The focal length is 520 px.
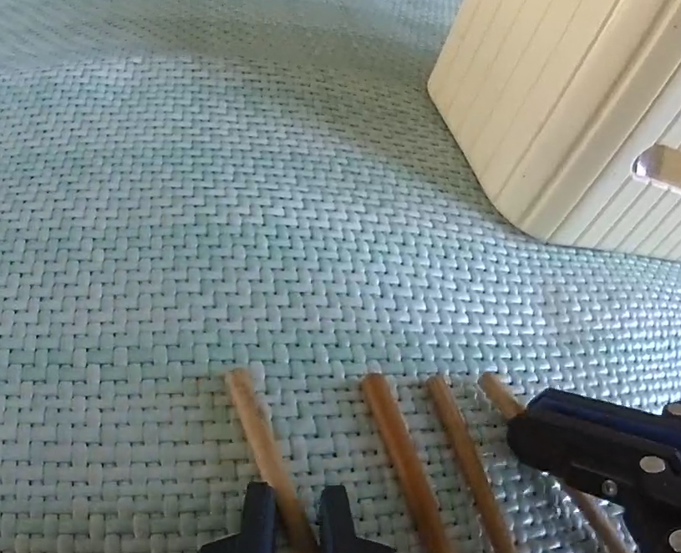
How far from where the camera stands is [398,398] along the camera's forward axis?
146mm

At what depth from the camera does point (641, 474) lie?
94 mm

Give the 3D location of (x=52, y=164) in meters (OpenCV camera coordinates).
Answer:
(-0.105, -0.046, 0.169)

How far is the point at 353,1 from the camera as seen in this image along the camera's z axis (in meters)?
0.34

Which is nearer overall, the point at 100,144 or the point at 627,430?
the point at 627,430

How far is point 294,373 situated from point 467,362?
0.06 metres

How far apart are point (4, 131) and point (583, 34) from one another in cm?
22.3

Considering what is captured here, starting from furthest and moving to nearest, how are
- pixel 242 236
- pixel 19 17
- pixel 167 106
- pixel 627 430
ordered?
pixel 19 17 → pixel 167 106 → pixel 242 236 → pixel 627 430

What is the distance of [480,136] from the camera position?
22.1cm

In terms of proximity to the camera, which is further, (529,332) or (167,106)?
(167,106)

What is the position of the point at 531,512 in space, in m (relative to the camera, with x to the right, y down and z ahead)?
(0.058, 0.067, 0.134)

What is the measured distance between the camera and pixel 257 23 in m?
0.27

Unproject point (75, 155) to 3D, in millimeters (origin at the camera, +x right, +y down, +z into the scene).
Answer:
(-98, -50, 175)

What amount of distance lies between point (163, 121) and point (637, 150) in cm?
18.5

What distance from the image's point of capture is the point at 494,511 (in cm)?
12.8

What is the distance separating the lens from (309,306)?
6.20 inches

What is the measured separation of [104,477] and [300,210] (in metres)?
0.11

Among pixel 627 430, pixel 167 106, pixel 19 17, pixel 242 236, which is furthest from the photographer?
pixel 19 17

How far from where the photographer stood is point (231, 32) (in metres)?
0.26

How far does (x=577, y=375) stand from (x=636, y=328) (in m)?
0.05

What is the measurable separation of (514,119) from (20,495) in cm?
21.4

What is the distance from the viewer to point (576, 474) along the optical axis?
0.12 m

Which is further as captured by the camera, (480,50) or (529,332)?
(480,50)
